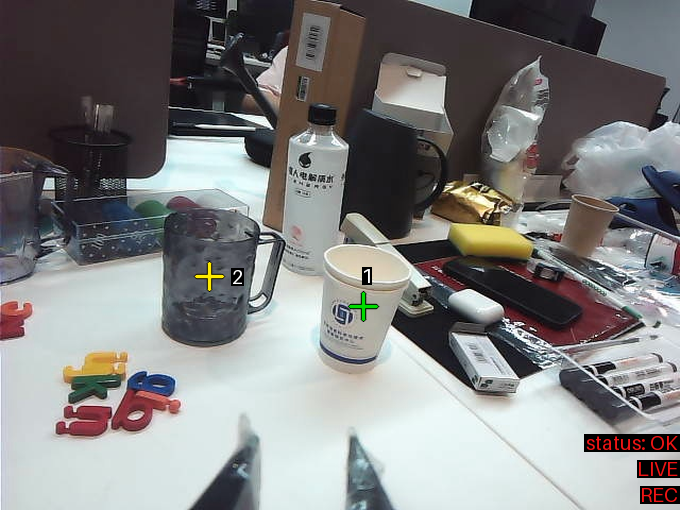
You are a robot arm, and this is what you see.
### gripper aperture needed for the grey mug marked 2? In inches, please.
About 3.9 in, judging by the image.

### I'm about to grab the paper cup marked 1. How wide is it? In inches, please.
Just about 2.4 in.

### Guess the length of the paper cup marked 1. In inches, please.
4.2 in end to end.

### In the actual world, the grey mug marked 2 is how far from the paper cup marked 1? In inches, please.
Around 4.9 in, point to point.

